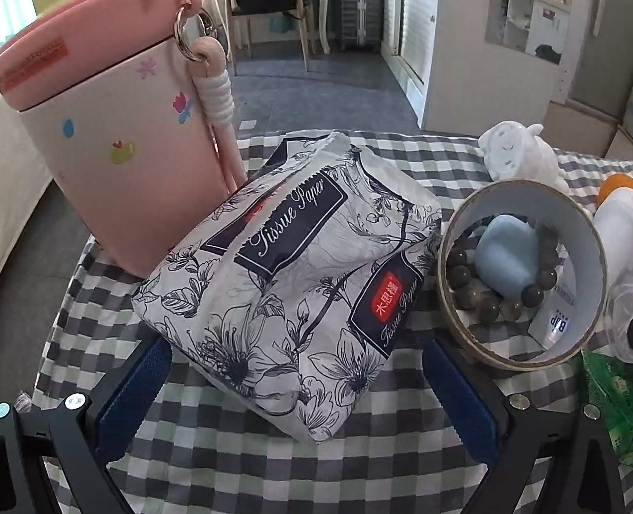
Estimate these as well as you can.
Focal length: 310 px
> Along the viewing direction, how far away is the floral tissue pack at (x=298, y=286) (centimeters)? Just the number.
8.9
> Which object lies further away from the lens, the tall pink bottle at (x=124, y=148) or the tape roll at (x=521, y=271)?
tape roll
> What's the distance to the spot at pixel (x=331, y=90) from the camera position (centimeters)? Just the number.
140.0
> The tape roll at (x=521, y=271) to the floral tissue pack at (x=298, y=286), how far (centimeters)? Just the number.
10.7
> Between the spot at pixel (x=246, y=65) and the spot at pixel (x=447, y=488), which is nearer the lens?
spot at pixel (x=447, y=488)
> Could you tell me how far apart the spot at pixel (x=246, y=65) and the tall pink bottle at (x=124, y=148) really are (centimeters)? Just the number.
208.8
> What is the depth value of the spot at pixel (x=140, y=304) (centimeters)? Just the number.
7.7
